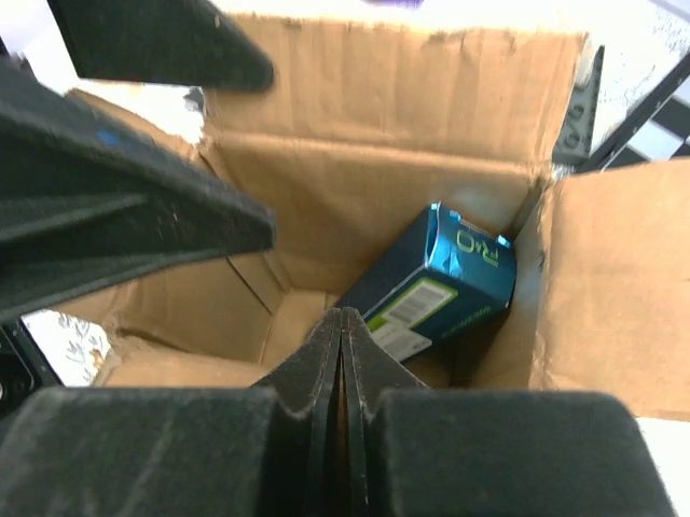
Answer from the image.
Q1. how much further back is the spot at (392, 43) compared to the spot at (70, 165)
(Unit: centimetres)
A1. 7.6

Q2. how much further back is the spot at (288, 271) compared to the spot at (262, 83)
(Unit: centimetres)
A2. 16.2

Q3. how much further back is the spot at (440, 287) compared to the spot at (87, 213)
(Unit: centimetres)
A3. 10.9

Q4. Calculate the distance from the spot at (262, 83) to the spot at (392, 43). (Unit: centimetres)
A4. 5.5

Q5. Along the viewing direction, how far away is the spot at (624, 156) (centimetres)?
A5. 38.0

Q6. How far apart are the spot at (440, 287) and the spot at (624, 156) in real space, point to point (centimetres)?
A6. 29.5

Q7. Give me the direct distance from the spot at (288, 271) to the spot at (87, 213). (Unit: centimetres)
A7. 24.5

